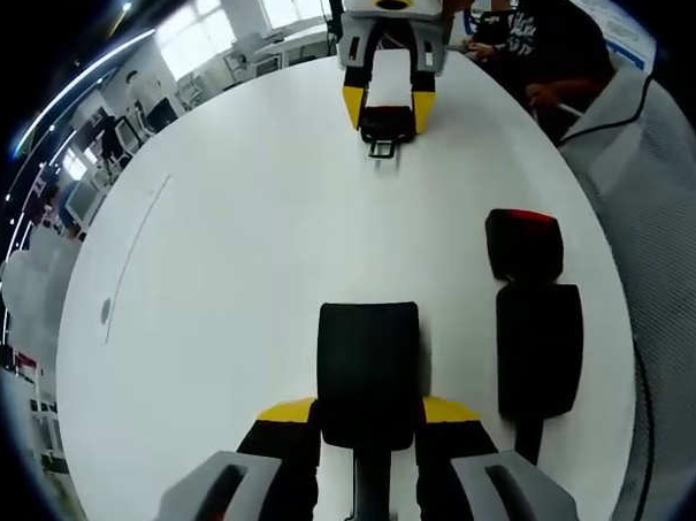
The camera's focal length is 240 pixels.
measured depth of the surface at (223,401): 13cm
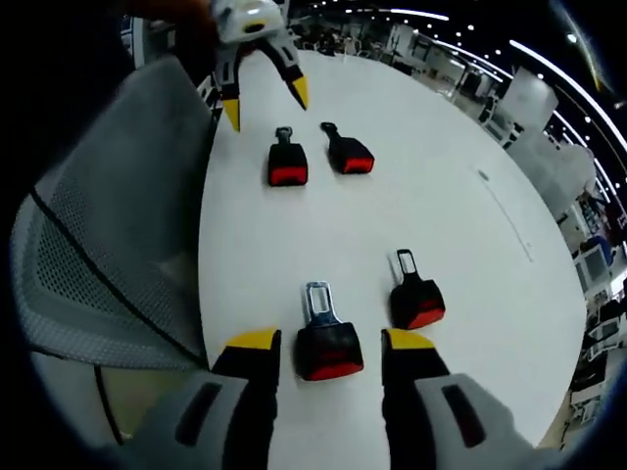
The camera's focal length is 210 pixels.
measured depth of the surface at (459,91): 333cm
